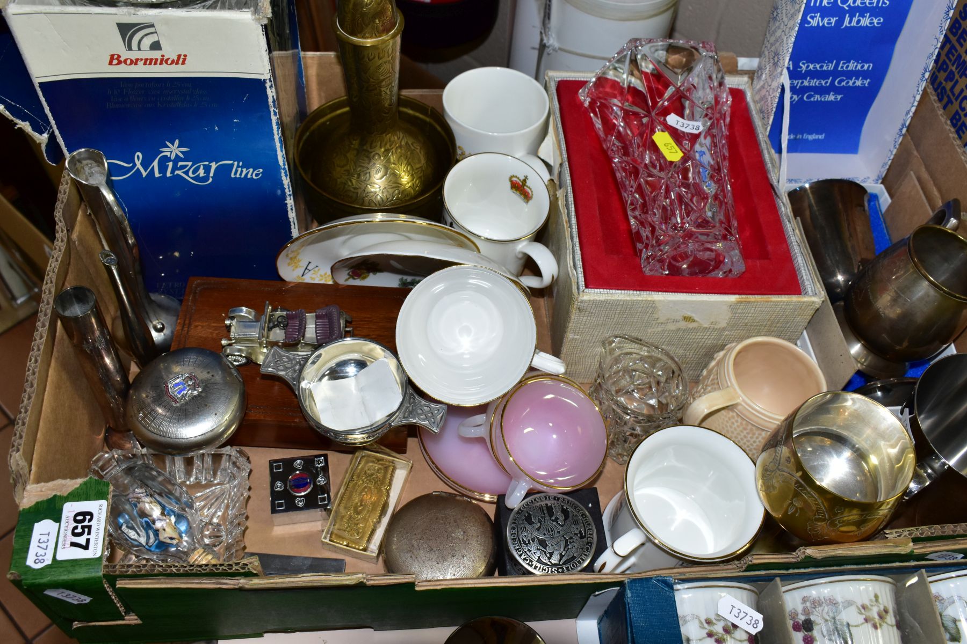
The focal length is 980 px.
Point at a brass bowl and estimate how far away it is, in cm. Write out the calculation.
Location: (340, 121)
Opposite edges: (296, 163), (454, 158)
Size in the image = sqrt((454 - 296)^2 + (163 - 158)^2) = 158 px
Actual size ≈ 11.3 cm
Depth = focal length * actual size / size in the image = 980 * 11.3 / 158 = 70.1 cm
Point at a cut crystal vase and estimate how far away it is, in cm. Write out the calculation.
Location: (669, 153)
Opposite edges: (644, 38), (698, 274)
Size in the image = sqrt((698 - 644)^2 + (274 - 38)^2) = 242 px
Actual size ≈ 16.3 cm
Depth = focal length * actual size / size in the image = 980 * 16.3 / 242 = 66.0 cm
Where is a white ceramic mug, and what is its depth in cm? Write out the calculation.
Location: (468, 335)
Opposite edges: (398, 316), (565, 366)
Size in the image = sqrt((565 - 398)^2 + (366 - 316)^2) = 174 px
Actual size ≈ 10.7 cm
Depth = focal length * actual size / size in the image = 980 * 10.7 / 174 = 60.3 cm
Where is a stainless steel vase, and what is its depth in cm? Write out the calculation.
Location: (125, 262)
Opposite edges: (82, 149), (159, 355)
Size in the image = sqrt((159 - 82)^2 + (355 - 149)^2) = 220 px
Actual size ≈ 13.4 cm
Depth = focal length * actual size / size in the image = 980 * 13.4 / 220 = 59.7 cm
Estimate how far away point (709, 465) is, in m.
0.594
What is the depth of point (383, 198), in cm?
66.4
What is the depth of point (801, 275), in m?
0.627
